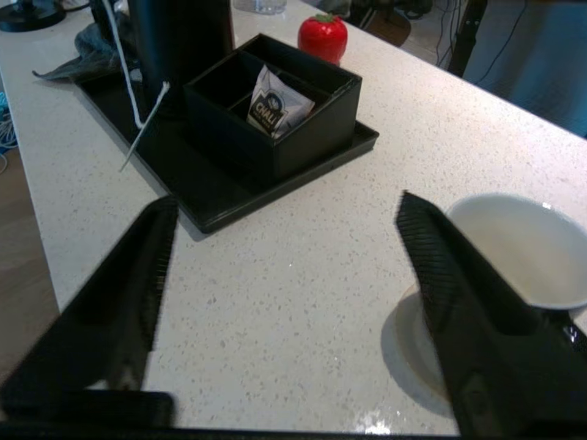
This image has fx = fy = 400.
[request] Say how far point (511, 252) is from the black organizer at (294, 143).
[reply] ~20 cm
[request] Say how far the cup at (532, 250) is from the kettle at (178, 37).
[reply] ~40 cm
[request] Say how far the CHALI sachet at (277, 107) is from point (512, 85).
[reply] ~161 cm
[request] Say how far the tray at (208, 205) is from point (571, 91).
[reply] ~163 cm
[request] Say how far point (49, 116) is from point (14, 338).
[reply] ~98 cm
